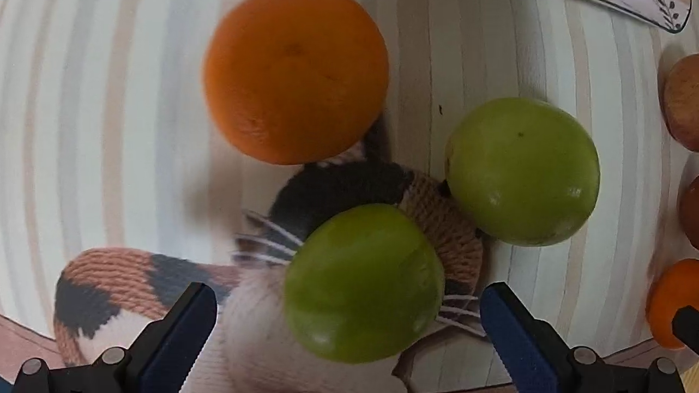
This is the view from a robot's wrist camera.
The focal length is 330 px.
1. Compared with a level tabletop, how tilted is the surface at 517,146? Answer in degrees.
30
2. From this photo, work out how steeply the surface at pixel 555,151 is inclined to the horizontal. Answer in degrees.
14
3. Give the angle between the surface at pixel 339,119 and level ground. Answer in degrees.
44
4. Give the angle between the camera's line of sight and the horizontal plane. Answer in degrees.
84
